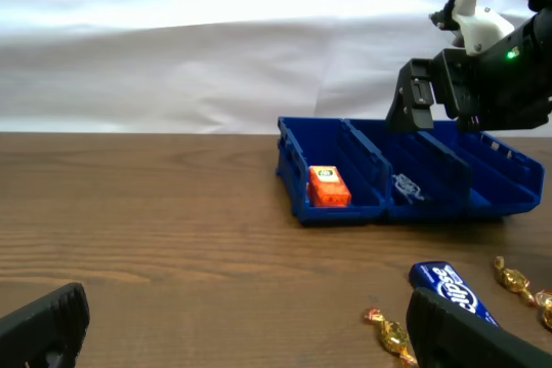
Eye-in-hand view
[request] How big is the gap between the gripper tips and the orange pack at (328, 193)? Give it in mm.
[reply] 311
[request] Should the jaws be shifted right to match up with the blue pack at (433, 275)?
[reply] yes
[request] What is the depth gap between the gripper fingertips and the blue pack at (433, 275), along the approach direction only? Give it in mm.
[reply] 181
